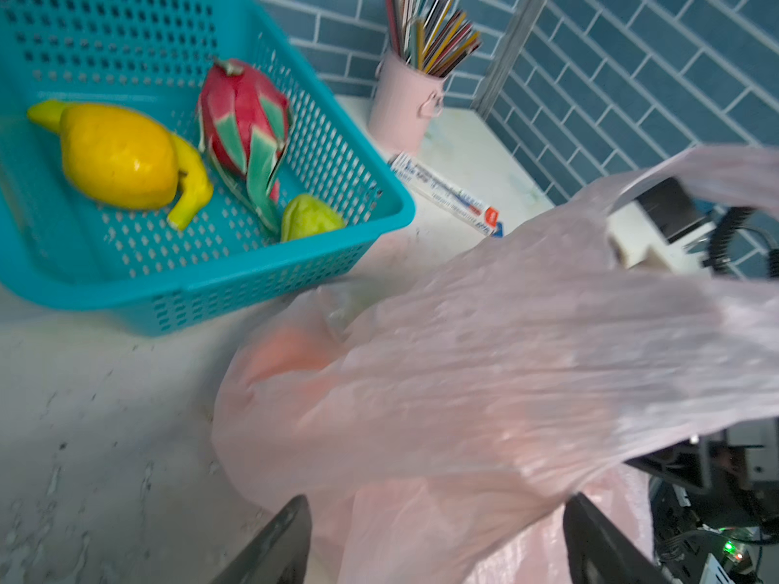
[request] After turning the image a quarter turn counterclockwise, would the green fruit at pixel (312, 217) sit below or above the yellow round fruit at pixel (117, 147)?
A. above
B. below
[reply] A. above
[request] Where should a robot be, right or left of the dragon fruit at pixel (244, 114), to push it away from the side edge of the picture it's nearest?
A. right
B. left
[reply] B. left
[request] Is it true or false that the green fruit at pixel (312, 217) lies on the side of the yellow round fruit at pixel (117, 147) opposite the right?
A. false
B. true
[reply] A. false
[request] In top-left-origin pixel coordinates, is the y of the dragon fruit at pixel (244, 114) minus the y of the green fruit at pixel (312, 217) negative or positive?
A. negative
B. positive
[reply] A. negative
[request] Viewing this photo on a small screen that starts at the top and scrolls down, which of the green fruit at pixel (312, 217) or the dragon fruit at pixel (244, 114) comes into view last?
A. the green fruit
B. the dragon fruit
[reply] A. the green fruit
